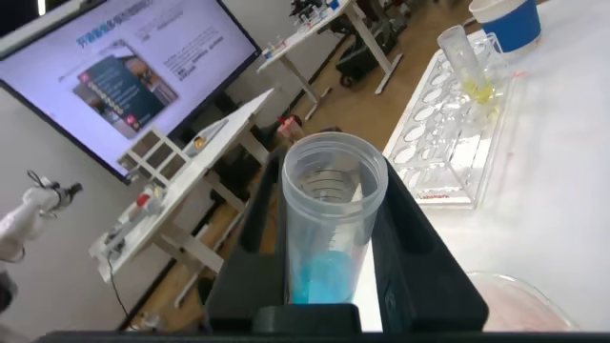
**What is the distance between the camera and the point at (33, 302), in m?**
2.27m

**What depth does the camera see the point at (362, 116) at, in m?**
2.37m

**From where the camera stands, is the point at (45, 289) or the point at (184, 59) closer?**
the point at (45, 289)

**In this picture, how far from the camera is the point at (48, 282), in m?**
2.32m

**What's the range from the camera to the point at (111, 298), in m?**
2.58m

**How far is the point at (362, 116) from the point at (184, 59), in m?**
1.71m

**Need depth of the point at (172, 118) from the camera. Use m.**
2.69m

